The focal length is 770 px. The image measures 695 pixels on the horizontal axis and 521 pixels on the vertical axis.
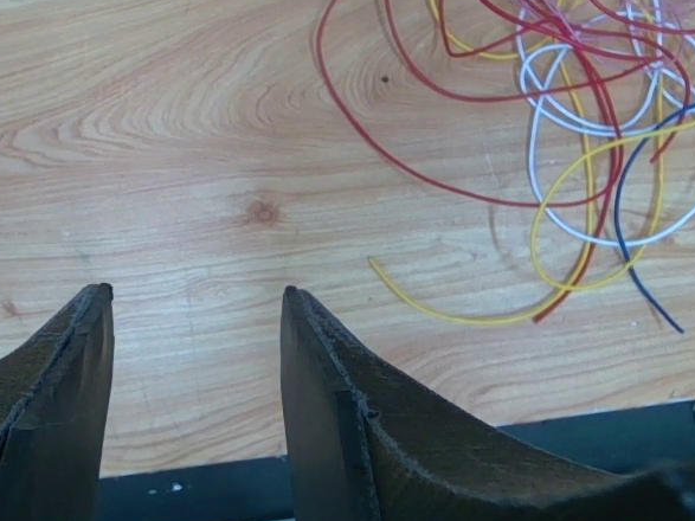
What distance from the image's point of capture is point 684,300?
38.9cm

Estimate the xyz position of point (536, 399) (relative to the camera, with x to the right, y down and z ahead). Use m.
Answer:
(0.085, 0.064, 0.385)

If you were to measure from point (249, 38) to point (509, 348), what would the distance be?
0.625ft

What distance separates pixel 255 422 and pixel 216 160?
0.127m

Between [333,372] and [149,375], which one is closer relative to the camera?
[333,372]

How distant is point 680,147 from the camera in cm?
38.4

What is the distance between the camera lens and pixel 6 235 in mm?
353

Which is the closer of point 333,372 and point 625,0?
point 333,372

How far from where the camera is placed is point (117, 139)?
35.6 cm

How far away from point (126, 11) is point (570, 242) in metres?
0.236

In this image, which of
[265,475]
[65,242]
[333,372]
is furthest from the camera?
[265,475]

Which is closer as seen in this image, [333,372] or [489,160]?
[333,372]

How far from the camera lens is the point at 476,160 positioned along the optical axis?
0.375 meters

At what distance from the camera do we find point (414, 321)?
377mm

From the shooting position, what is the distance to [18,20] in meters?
0.346

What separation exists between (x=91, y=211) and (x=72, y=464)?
28.0 cm

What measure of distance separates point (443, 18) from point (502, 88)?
0.043m

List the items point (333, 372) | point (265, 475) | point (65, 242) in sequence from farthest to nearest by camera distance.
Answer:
point (265, 475) → point (65, 242) → point (333, 372)

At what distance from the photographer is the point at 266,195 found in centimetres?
36.5

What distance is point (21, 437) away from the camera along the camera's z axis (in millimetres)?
74

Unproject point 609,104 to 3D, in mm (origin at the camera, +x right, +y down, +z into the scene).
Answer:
(117, -72, 376)

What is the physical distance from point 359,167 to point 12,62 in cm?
17.6

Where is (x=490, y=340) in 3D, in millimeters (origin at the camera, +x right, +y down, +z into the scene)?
(64, 37, 381)
